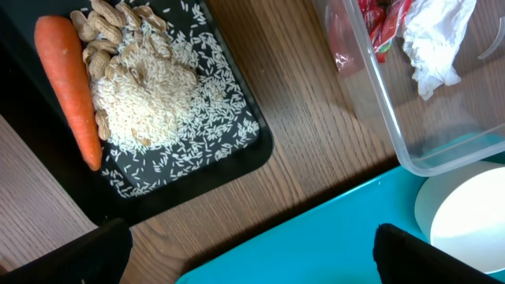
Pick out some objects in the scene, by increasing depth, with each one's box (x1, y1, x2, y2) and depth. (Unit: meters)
1. orange carrot: [35, 16, 102, 170]; 0.199 m
2. crumpled white tissue: [402, 0, 477, 100]; 0.207 m
3. peanut: [70, 11, 99, 42]; 0.211 m
4. peanut: [90, 17, 123, 44]; 0.212 m
5. peanut: [115, 2, 142, 30]; 0.212 m
6. peanut: [133, 6, 167, 33]; 0.214 m
7. peanut: [87, 39, 118, 54]; 0.216 m
8. peanut: [88, 50, 110, 80]; 0.217 m
9. black tray: [0, 0, 273, 226]; 0.225 m
10. white rice pile: [92, 24, 197, 151]; 0.231 m
11. white cup: [414, 162, 505, 274]; 0.240 m
12. peanut: [95, 110, 111, 140]; 0.242 m
13. white rice pile: [92, 1, 260, 198]; 0.250 m
14. clear plastic container: [313, 0, 505, 177]; 0.262 m
15. blue tray: [178, 167, 426, 284]; 0.301 m

